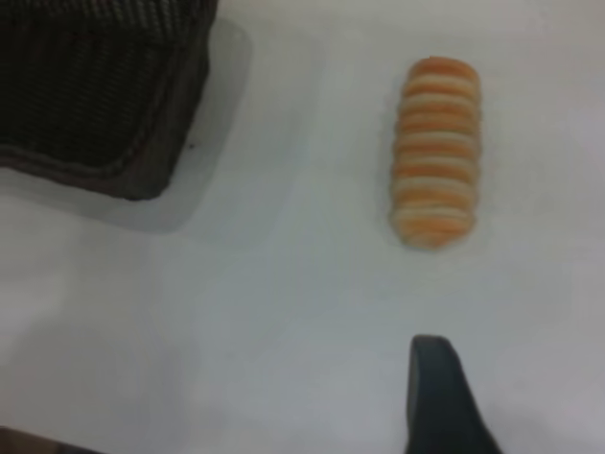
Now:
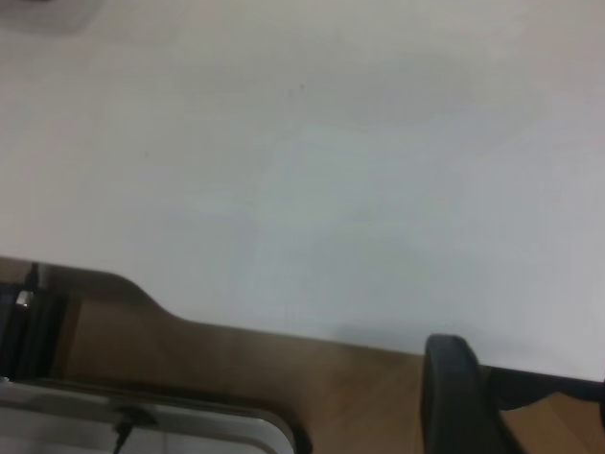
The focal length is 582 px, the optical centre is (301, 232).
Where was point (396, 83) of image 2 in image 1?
[474, 295]
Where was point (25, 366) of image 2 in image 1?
out of view
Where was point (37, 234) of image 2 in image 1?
[116, 426]
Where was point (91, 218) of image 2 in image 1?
[168, 413]
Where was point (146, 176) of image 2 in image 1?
[223, 373]
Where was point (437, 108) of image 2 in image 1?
[517, 324]
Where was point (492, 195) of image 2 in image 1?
[577, 422]
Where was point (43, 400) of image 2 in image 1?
out of view
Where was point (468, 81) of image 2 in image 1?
[549, 297]
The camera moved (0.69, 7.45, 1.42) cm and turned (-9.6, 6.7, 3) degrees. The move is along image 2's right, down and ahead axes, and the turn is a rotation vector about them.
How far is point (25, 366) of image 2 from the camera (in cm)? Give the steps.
Same point in image 1: out of view, so can't triangulate
Depth ≈ 110.9 cm
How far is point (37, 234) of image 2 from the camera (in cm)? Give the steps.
Same point in image 1: (116, 426)
Lens distortion: small
Corrected for the turn = (116, 426) rotated by (9.6, -6.7, -3) degrees = (56, 339)
Disparity in y = 339 - 234 = 105 px
Pixels from centre = 339 - 232 = 107 px
Depth = (focal length × move down - pixels from centre × move ahead) / disparity = (582 × 7.45 - 107 × 1.42) / 105 = (4335.9 - 151.94) / 105 = 4183.96 / 105 = 39.8 cm
